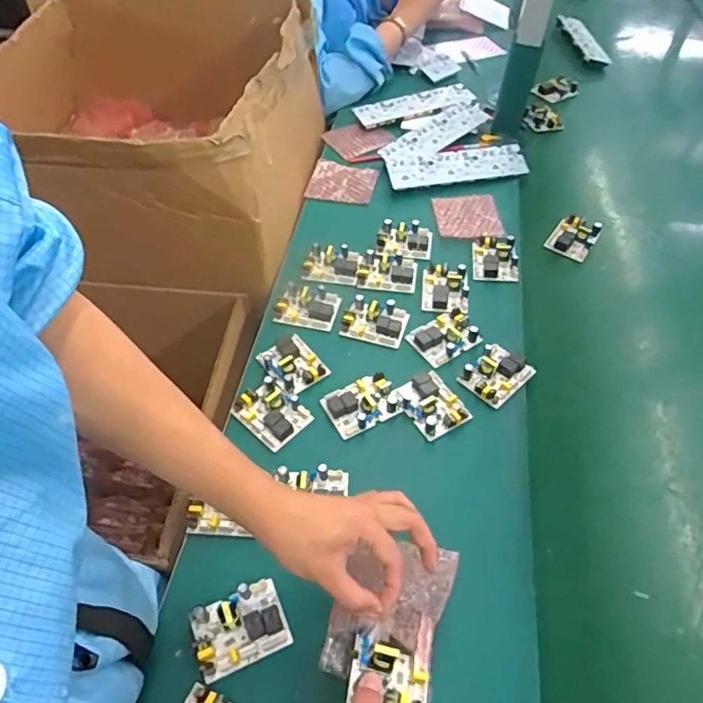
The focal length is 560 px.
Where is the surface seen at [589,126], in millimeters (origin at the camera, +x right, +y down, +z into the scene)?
(574, -542, 1353)

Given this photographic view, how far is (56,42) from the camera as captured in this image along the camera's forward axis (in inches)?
40.74

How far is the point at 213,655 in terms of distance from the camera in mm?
493

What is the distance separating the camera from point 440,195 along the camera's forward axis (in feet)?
3.106

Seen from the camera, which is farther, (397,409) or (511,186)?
(511,186)

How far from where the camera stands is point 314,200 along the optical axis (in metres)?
0.948

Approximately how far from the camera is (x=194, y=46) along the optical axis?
1.100 metres

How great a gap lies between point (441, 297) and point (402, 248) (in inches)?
4.79

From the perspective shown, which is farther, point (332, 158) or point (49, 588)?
point (332, 158)

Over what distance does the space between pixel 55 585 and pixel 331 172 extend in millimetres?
837

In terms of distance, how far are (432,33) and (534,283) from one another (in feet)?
2.644

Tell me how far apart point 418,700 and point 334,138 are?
94.6 centimetres

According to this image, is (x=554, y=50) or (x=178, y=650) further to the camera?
(x=554, y=50)

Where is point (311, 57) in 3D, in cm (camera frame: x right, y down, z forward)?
(-7.6, -55.6, 106.0)

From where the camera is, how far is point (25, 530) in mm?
275

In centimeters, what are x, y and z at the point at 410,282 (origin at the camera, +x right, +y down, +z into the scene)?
(8.4, -9.8, 80.1)

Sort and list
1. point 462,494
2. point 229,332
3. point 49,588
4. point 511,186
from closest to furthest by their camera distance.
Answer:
1. point 49,588
2. point 462,494
3. point 229,332
4. point 511,186

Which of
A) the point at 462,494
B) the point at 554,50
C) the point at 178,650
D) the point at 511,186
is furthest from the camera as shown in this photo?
the point at 554,50

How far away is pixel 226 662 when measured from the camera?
1.623 ft

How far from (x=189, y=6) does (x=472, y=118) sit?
576 millimetres

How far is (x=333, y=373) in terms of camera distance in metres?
0.711

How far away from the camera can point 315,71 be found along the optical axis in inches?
42.60

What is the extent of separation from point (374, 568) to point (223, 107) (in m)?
0.991
